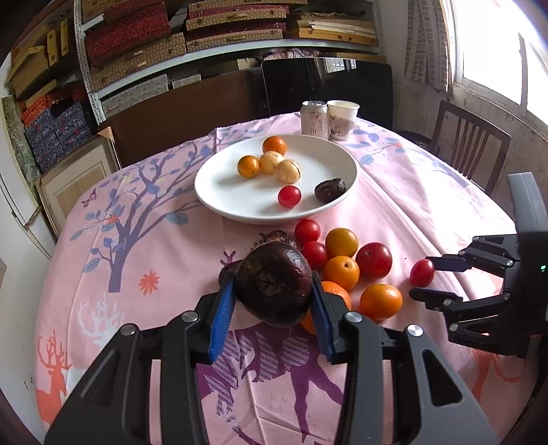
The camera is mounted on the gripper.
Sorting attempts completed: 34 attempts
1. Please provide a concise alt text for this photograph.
A robotic gripper holds a dark, round object above a table set with assorted fruit and a white plate.
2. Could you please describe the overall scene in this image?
A black robotic gripper grasps a dark, round object above a table covered with a pink patterned cloth. Red, orange and dark fruit-like items lie on the cloth and on a white plate, with a can and a cup standing behind the plate. A second black gripper is visible at the right, and shelves of boxes and a wooden chair appear in the background.
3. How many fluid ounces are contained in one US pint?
16 fluid ounces
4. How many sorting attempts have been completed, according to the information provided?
A total of 34 attempts have been completed.
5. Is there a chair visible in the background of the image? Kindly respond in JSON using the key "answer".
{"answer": "yes"}
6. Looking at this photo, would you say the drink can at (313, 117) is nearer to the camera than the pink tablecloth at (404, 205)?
No.
